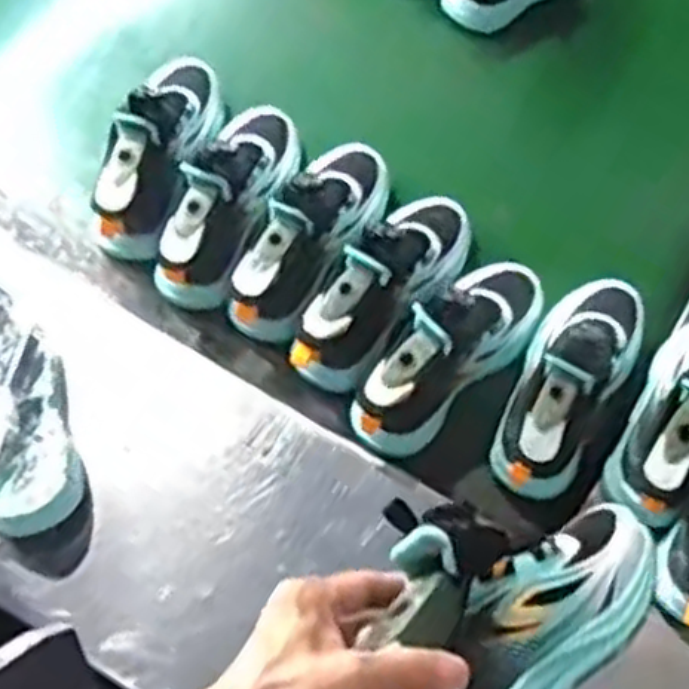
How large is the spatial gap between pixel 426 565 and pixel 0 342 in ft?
1.495

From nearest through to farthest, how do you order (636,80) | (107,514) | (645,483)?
(645,483)
(107,514)
(636,80)

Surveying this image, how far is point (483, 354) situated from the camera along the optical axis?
2.678 feet

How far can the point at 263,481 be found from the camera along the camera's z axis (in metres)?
0.794

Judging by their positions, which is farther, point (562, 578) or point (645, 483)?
point (645, 483)

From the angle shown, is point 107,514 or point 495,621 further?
point 107,514

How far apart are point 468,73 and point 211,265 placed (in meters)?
0.361

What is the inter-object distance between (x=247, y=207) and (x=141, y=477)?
0.237 metres

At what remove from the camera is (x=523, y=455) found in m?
0.730

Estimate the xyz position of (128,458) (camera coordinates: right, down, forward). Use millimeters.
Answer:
(-167, 88, 795)

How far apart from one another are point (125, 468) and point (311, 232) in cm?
23.6

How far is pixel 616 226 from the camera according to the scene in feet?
3.216

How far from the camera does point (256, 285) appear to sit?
0.800 metres

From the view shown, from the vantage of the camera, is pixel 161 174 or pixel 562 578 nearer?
pixel 562 578

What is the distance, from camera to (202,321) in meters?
0.889

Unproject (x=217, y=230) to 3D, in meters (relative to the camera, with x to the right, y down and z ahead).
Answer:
(-0.104, -0.094, 0.838)

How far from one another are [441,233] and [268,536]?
296 mm

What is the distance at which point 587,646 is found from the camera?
1.687 feet

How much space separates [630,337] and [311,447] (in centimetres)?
28.0

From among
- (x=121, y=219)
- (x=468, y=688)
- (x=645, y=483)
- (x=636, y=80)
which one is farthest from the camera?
(x=636, y=80)

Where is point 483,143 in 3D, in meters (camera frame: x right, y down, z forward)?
(0.141, -0.205, 1.013)

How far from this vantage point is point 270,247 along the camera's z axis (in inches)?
31.89

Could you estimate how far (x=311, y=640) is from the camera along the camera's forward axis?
45.4 centimetres
